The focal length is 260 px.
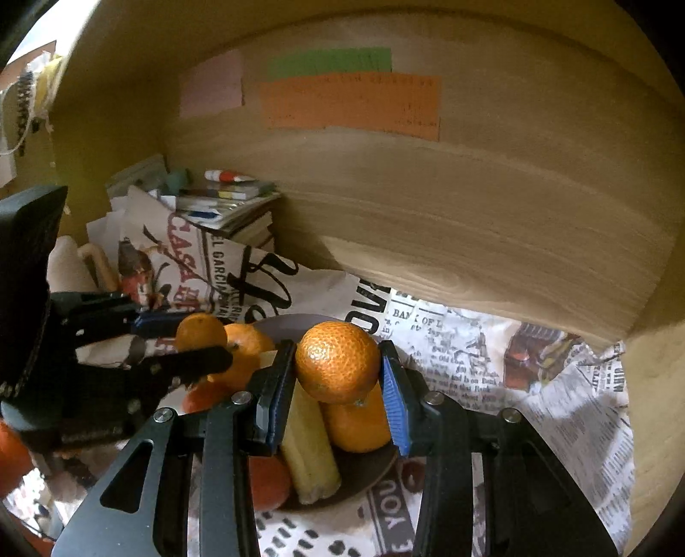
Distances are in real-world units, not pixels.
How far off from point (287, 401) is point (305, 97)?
285 millimetres

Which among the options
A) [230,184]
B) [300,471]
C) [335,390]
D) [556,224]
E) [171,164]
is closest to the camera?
[335,390]

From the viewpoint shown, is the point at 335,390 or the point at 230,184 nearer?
the point at 335,390

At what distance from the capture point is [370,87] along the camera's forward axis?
0.201 m

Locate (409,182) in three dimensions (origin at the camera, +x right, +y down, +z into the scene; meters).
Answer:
(0.074, -0.101, 0.244)

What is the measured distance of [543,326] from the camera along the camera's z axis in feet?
0.803

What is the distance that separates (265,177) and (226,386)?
0.852 feet

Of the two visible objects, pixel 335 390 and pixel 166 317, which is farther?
pixel 166 317

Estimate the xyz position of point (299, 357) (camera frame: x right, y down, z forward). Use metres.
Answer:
(-0.015, 0.030, 0.104)

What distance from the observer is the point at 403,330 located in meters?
0.304

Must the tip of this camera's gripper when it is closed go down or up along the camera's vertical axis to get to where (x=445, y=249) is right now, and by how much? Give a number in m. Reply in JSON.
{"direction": "up", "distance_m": 0.073}

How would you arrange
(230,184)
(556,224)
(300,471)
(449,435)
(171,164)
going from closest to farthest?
(449,435) → (300,471) → (556,224) → (230,184) → (171,164)

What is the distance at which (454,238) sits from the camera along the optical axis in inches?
9.99

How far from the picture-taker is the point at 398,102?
7.87 inches

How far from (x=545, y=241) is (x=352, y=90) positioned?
0.806 ft

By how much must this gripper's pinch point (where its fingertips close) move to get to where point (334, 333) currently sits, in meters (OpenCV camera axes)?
(-0.002, -0.016, -0.026)

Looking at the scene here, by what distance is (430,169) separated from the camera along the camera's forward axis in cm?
22.6

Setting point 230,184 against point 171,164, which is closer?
point 230,184

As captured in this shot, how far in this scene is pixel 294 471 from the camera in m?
0.135

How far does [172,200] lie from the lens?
258mm

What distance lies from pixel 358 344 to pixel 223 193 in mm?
282

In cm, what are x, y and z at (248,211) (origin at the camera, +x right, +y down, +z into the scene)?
(-10.1, -8.3, 28.8)

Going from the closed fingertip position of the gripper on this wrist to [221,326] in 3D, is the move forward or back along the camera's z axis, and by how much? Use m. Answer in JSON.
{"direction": "forward", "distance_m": 0.023}

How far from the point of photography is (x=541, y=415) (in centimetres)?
18.9

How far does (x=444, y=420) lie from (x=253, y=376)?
6.8 centimetres

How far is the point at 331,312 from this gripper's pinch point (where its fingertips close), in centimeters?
19.4

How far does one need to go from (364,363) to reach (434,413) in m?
0.035
